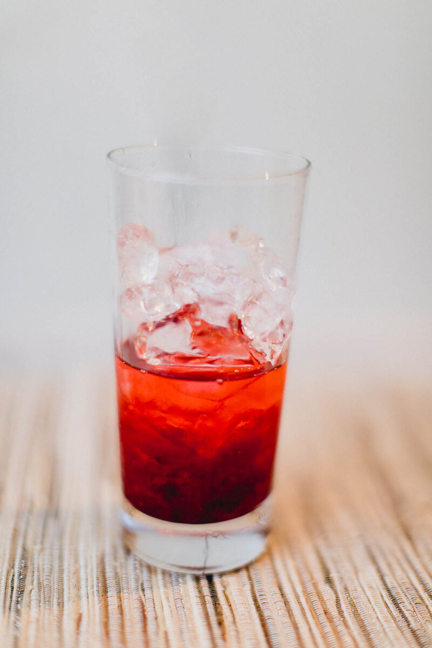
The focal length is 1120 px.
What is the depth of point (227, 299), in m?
0.403
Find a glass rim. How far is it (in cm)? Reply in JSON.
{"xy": [211, 178], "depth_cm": 40.8}
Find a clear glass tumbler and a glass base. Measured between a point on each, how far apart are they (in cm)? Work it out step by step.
Clear glass tumbler: at (202, 346), depth ≈ 40.5 cm
Glass base: at (197, 540), depth ≈ 41.4 cm
Offset across the image ≈ 7.2 cm
Depth offset = 41.4 - 40.5 = 0.9 cm
Distance = √(offset across the image² + depth offset²) = √(7.2² + 0.9²) = 7.3 cm
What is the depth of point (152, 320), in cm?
40.9
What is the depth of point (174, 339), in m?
0.405
